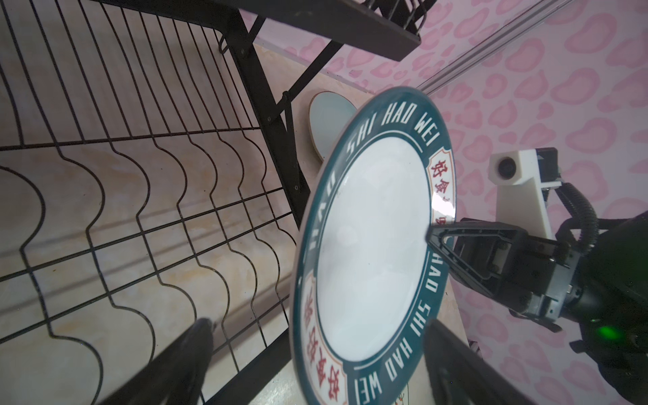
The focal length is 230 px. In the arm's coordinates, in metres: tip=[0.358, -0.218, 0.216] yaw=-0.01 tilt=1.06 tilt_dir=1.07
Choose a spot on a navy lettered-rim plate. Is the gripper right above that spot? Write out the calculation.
Navy lettered-rim plate: at (370, 276)
Spot straight below the gripper: (311, 329)
Gap right in the picture: about 0.072 m
Gap up in the picture: about 0.028 m
Picture right, in the arm's axes = (cos(yaw), sin(yaw)) = (cos(-0.01), sin(-0.01)) = (1.000, -0.010)
Picture up, in the arm's axes = (-sin(yaw), cos(yaw)) = (0.010, 1.000)
Move = gap right * picture right + gap up * picture up = 0.072 * (1.000, -0.010) + 0.028 * (0.010, 1.000) = (0.072, 0.027) m
Target = tip + move = (0.358, -0.218) + (0.072, 0.027) = (0.430, -0.191) m
Length of the move = sqrt(0.072^2 + 0.027^2) = 0.077 m
Lined up (within 0.02 m)? 0.077 >= 0.02, so no
